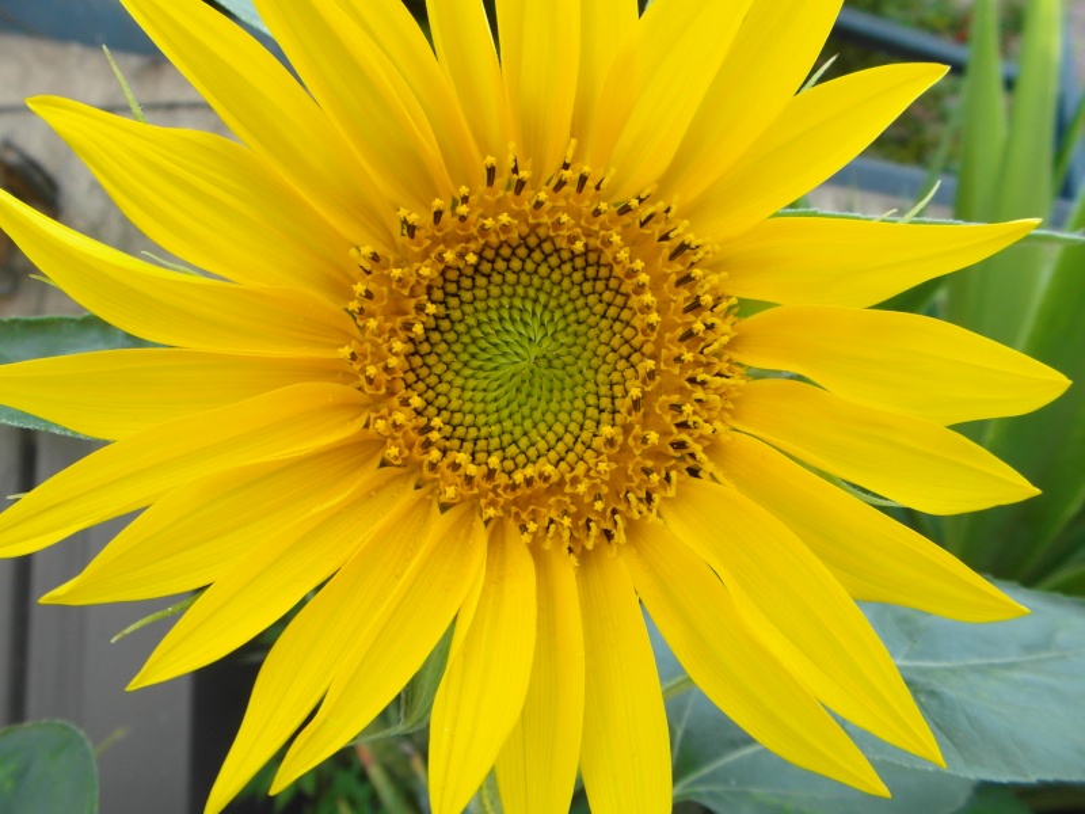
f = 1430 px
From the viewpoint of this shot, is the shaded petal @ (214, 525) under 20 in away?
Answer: yes
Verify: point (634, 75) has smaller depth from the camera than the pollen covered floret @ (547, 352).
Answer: yes
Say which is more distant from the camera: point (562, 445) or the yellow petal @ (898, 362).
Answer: point (562, 445)
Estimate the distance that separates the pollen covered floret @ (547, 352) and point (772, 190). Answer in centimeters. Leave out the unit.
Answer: 5.9
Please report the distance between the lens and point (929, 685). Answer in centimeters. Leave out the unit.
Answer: 29.9
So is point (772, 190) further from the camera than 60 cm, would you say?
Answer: no
